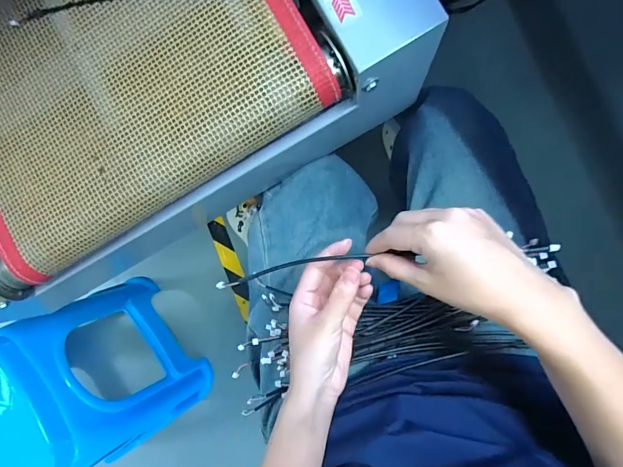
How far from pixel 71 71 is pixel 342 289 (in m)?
0.36

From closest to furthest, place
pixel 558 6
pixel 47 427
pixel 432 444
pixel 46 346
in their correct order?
pixel 432 444
pixel 47 427
pixel 46 346
pixel 558 6

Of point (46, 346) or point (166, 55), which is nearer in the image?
point (166, 55)

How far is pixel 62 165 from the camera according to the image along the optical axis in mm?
396

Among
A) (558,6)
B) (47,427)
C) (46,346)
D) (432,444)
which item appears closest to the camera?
(432,444)

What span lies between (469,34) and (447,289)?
0.86 meters

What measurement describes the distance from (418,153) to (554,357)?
11.60 inches

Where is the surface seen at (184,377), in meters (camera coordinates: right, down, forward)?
(-0.297, 0.339, 0.865)

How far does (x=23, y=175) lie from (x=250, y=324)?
29.7cm

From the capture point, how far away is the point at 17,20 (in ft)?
1.34

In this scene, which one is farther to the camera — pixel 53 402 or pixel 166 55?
pixel 53 402

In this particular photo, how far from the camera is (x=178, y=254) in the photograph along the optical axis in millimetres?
962

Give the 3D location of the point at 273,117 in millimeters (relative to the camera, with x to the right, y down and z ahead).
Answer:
(-38, -113, 383)

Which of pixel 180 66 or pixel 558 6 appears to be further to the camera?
pixel 558 6

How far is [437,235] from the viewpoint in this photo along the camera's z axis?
26.2 cm

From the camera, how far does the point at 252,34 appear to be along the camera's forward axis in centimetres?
37.9

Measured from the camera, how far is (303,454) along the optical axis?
30.5cm

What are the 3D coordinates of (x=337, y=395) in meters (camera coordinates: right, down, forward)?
(0.021, 0.135, 0.316)

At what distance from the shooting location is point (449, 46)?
0.93 m

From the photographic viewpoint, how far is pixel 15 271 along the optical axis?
1.292 feet

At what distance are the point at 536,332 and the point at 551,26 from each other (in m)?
0.91

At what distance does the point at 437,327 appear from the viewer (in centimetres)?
39.3

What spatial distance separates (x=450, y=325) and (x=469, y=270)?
15.0cm
